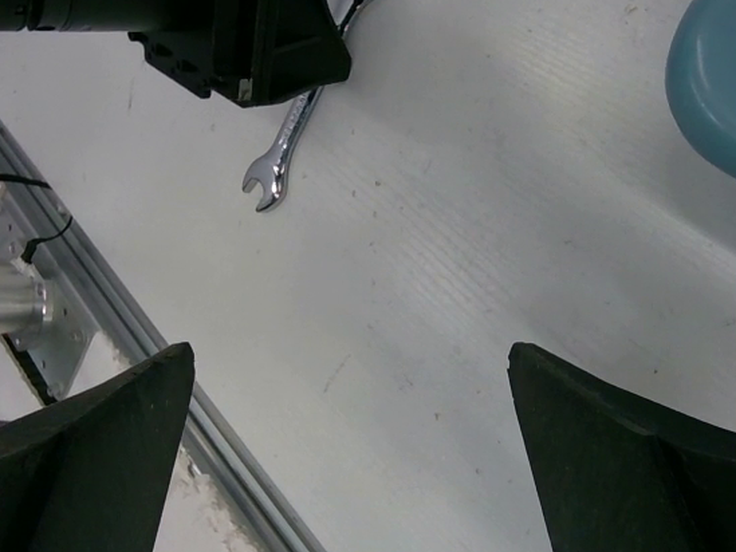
The teal tray at (724, 71): less than 0.19 m from camera? Write 1 for yes and 0 for no.
1
The surface at (503, 105) is less than 0.5 m from camera, true? Write 1 for yes and 0 for no.
1
Tell me how far into the scene the surface at (288, 158) sits, measured from the camera. [metres] Round it.
0.31 m
The surface at (304, 403) vs the surface at (712, 303): is the first one farther from the camera? Write 1 for yes and 0 for no.
1
